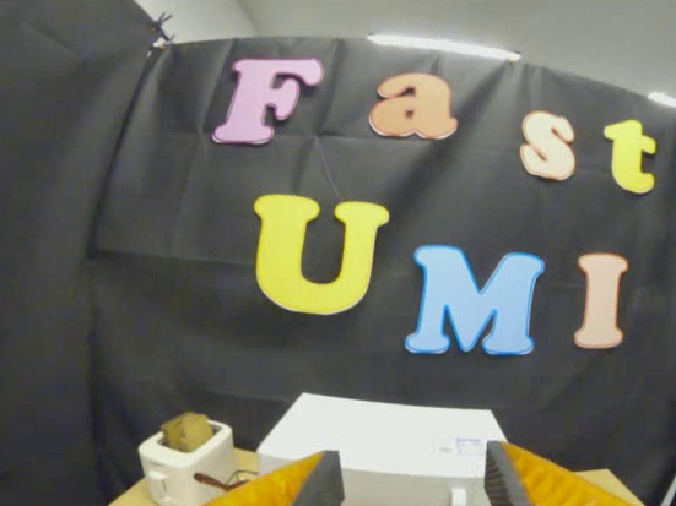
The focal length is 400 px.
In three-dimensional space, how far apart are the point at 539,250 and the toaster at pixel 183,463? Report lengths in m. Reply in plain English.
In the real scene, the point at 539,250 and the toaster at pixel 183,463 are separated by 1.091 meters, point to point.
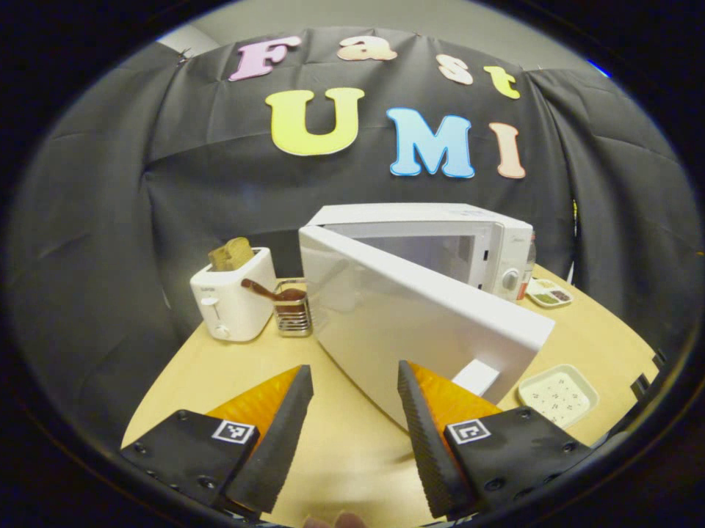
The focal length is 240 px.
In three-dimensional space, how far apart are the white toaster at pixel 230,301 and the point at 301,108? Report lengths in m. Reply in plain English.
In the real scene, the white toaster at pixel 230,301 and the point at 301,108 are separated by 0.757 meters, point to point.
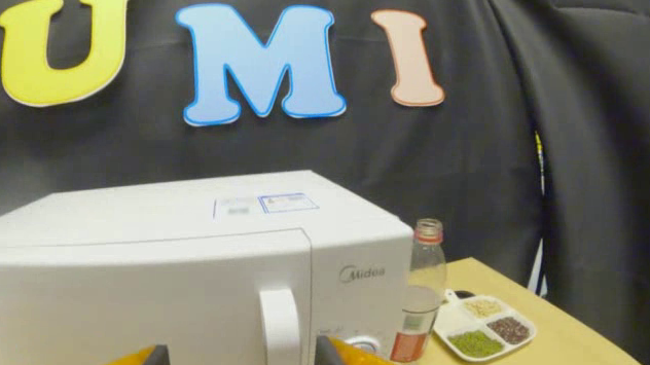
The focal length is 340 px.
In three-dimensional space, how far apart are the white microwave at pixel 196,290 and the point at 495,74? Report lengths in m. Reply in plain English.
In the real scene, the white microwave at pixel 196,290 and the point at 495,74 are separated by 1.047 meters, point to point.
